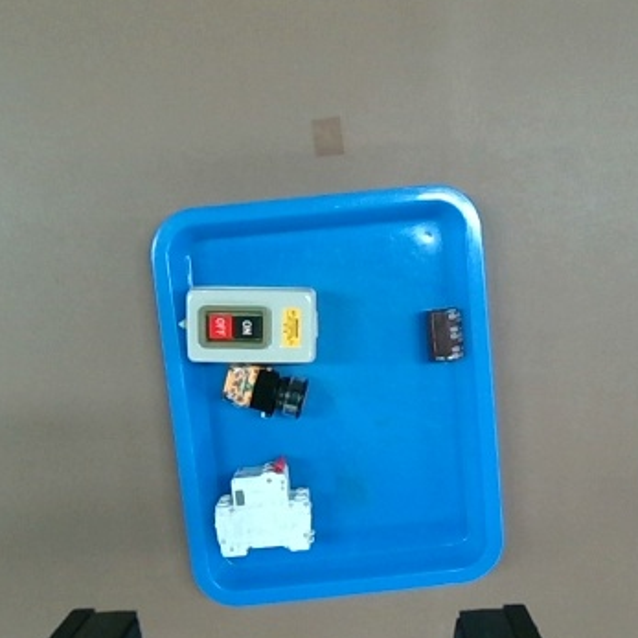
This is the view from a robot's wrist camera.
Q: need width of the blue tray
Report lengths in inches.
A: 10.3 inches.
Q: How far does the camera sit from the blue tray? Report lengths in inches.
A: 24.2 inches.
